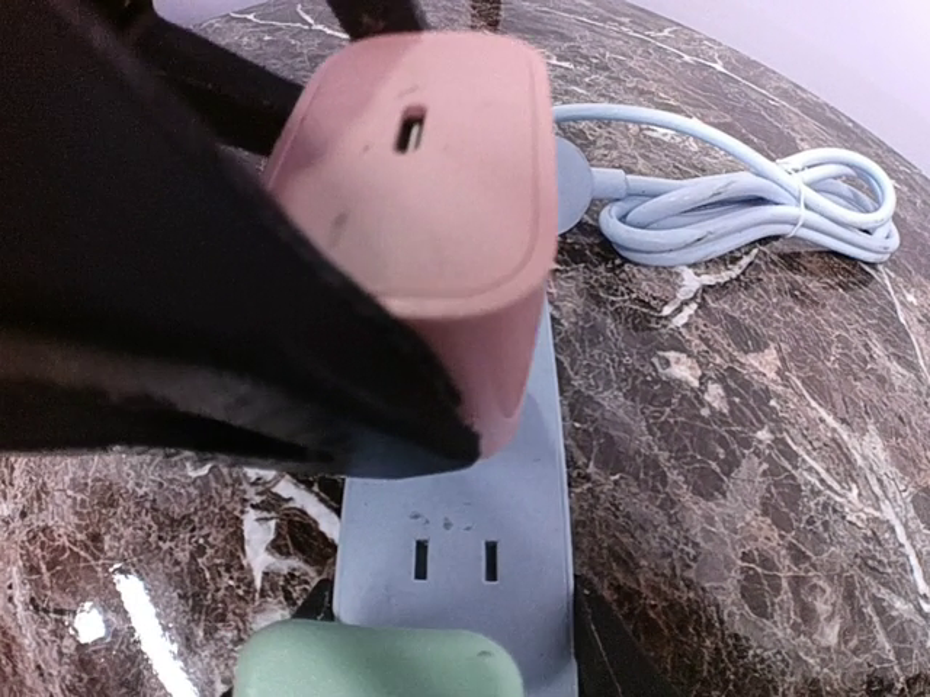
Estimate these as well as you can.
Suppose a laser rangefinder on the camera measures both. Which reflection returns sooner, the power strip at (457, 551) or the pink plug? The pink plug
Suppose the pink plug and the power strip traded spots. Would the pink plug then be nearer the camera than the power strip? No
